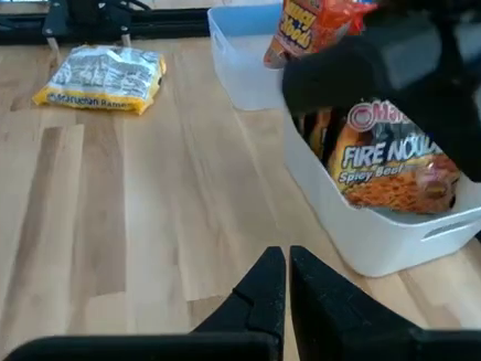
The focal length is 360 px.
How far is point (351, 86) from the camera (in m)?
0.13
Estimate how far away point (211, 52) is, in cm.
56.8
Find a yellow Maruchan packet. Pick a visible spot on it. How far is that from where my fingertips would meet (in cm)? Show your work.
Where the fingertips would meet: at (290, 260), depth ≈ 10.9 cm
Yellow Maruchan packet: at (107, 77), depth ≈ 43.5 cm
Ahead = object depth - fingertip depth = 43.5 - 10.9 = 32.6 cm
Right of the fingertips ≈ -19.1 cm
Down from the fingertips ≈ -16.6 cm
Distance = √(ahead² + right² + down²) = √(32.6² + (-19.1)² + (-16.6)²) = 41.3 cm
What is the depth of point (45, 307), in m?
0.27
